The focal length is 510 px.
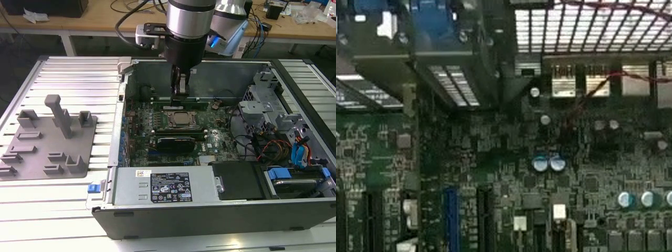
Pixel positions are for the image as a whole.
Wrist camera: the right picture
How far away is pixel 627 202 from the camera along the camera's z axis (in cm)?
26.9

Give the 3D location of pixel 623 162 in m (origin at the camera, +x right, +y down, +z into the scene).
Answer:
(0.066, 0.020, 0.278)

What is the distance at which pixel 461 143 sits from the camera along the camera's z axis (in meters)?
0.28

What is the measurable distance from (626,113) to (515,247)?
9.6 cm

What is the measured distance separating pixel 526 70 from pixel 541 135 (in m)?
0.04

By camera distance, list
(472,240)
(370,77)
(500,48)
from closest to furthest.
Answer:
1. (370,77)
2. (500,48)
3. (472,240)

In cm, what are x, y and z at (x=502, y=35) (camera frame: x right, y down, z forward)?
(0.0, -3.8, 22.2)

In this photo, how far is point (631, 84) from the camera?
0.841 ft

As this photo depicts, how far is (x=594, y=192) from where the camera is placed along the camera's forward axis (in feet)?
0.90

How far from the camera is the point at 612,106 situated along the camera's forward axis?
28.1cm

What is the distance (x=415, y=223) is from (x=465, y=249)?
0.06 metres

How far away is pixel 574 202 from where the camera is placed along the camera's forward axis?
276 mm

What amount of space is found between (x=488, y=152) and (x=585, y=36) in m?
0.09

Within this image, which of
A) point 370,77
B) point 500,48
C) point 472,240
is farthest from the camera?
point 472,240

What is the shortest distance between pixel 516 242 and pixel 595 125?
0.08m

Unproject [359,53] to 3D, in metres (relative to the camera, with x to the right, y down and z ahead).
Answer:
(-0.048, -0.024, 0.181)

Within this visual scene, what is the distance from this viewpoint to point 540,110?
0.28m

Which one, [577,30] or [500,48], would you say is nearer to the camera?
[577,30]

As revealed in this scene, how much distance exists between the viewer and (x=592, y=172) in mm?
279

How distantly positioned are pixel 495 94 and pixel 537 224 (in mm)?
73

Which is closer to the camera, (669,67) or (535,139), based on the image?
(669,67)

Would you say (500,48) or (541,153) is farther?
(541,153)

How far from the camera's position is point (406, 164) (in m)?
0.28
